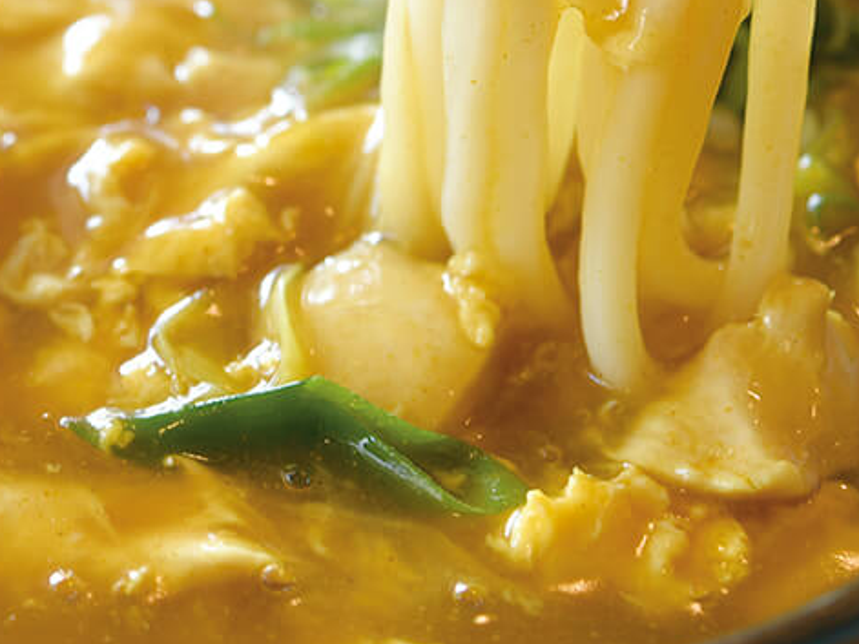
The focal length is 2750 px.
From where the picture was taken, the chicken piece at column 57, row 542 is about 25 cm away.
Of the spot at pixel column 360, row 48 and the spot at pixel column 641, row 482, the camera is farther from the spot at pixel column 360, row 48.
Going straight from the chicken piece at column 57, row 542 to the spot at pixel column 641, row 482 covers 5 cm.
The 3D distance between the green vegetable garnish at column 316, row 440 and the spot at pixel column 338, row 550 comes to 1 cm.
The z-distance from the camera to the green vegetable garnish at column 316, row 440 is 25 cm.
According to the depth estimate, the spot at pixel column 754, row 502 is 25 cm from the camera.
